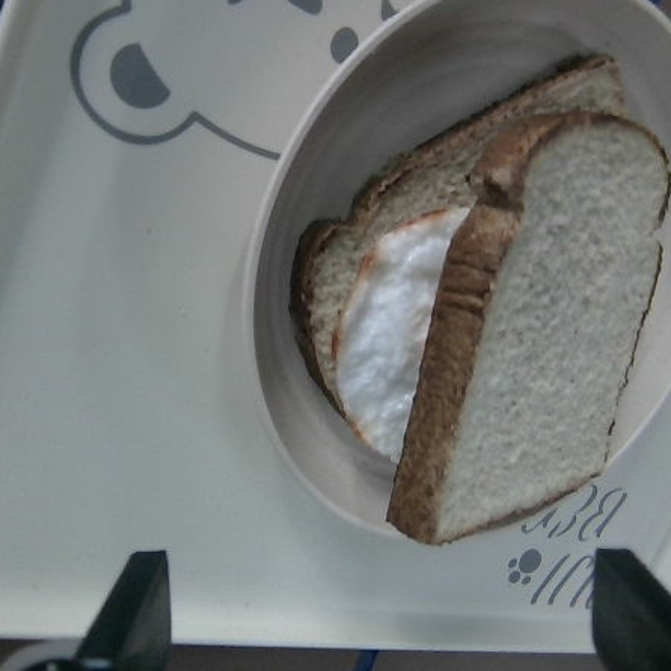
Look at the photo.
Input: Before I go further, how long is the bread at [549, 273]? (in centimetres)
Output: 13.1cm
